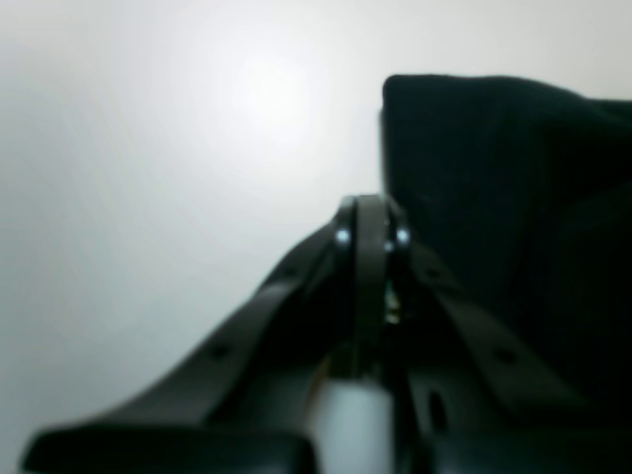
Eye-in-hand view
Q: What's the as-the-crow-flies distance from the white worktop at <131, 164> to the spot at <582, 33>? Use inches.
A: 7.8 inches
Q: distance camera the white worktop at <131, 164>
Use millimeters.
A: 132 millimeters
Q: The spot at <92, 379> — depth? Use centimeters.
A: 12.2 centimeters
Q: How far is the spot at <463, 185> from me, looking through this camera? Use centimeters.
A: 13.2 centimeters
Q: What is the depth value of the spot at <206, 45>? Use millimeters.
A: 140 millimeters
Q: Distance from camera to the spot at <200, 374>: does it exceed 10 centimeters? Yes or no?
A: no
